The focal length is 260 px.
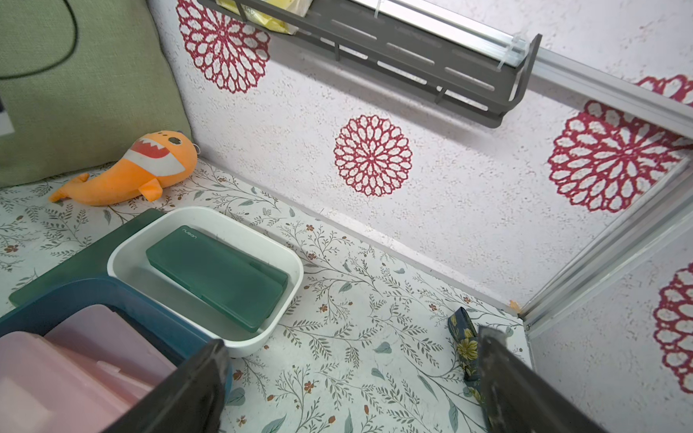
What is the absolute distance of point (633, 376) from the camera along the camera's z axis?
14.78 inches

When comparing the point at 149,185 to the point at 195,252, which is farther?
the point at 149,185

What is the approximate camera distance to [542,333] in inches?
22.12

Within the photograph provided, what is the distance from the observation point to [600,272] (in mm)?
464

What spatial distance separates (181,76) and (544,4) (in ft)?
2.301

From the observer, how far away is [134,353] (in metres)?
0.328

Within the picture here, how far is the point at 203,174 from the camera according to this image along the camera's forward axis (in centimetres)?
62.3

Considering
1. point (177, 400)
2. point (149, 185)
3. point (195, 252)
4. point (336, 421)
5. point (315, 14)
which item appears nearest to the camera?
point (177, 400)

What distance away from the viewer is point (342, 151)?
564mm

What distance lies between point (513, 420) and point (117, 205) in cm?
64.3

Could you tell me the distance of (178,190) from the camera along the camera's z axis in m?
0.567

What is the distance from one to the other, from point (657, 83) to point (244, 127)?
72.2 cm

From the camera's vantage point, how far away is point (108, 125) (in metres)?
0.505

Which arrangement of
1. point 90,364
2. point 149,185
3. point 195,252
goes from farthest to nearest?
point 149,185
point 195,252
point 90,364

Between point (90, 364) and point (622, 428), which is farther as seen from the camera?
point (622, 428)

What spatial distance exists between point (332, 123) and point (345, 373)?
16.76 inches

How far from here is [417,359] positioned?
44.0cm

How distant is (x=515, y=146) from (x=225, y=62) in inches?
23.34

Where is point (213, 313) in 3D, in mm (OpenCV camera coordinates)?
(-199, 135, 401)

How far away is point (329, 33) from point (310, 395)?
1.476 feet

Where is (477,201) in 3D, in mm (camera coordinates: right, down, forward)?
(266, -28, 519)

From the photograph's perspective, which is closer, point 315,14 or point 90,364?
point 90,364

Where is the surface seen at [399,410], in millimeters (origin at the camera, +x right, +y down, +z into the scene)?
(77, 259, 380)
